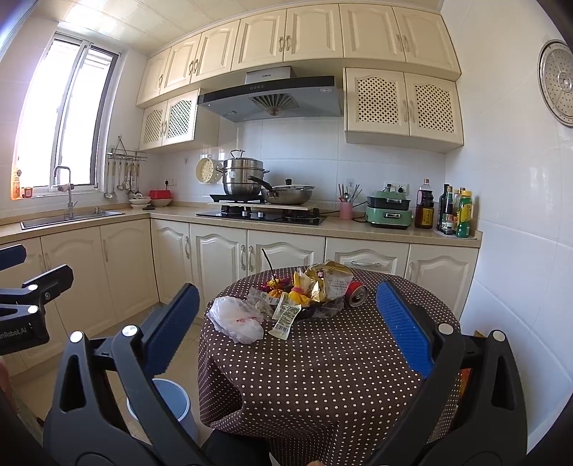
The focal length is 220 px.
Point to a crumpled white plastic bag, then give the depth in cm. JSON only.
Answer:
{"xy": [238, 319], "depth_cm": 34.4}

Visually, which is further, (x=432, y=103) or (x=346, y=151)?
(x=346, y=151)

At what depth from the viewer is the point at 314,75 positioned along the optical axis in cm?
125.6

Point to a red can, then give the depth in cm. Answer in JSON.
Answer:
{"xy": [356, 293], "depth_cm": 45.6}

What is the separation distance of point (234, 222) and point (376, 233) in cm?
72.3

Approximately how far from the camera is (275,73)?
3.918 feet

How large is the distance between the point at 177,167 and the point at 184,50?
1160mm

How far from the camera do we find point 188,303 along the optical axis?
0.094 metres

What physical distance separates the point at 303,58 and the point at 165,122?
1284 mm

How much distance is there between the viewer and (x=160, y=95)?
1461 millimetres

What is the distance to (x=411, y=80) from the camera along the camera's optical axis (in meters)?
1.012

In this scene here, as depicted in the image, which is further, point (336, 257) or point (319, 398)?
point (336, 257)

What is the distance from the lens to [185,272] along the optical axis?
133.7 centimetres

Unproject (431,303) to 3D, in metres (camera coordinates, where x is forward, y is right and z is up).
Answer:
(0.443, 0.361, -0.207)

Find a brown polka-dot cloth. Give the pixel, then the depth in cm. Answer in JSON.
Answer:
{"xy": [322, 366], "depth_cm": 27.7}

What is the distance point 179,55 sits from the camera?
4.427 ft

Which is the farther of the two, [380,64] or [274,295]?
[380,64]

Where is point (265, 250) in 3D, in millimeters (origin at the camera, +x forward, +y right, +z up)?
(1137, -118, -148)

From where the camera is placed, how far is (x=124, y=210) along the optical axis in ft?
4.797

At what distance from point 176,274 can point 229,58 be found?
5.134 feet

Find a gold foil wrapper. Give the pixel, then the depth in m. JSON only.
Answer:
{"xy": [322, 280], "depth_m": 0.413}
